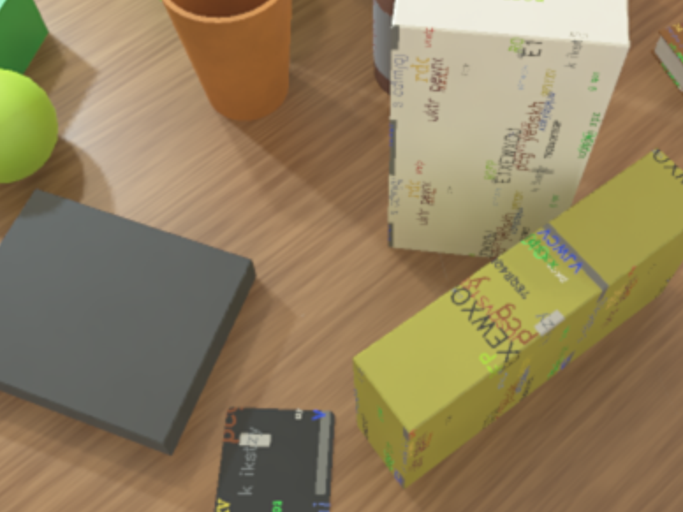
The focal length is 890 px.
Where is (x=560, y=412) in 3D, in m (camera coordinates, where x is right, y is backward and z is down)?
(0.108, -0.442, 0.077)

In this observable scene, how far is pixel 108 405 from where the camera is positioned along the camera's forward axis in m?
0.430

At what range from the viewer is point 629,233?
0.380m

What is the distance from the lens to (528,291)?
1.212 feet

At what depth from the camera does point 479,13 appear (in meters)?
0.329

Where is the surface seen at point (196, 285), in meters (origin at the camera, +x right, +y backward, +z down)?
(-0.074, -0.457, 0.015)

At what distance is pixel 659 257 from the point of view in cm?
39.1

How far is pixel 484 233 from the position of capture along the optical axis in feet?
1.503

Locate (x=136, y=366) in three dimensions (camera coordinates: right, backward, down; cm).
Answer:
(-9.9, -43.9, 5.3)

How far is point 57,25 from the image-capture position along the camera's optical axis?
569 mm

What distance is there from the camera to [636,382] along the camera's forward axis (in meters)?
0.447

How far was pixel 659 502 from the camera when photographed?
42.1cm
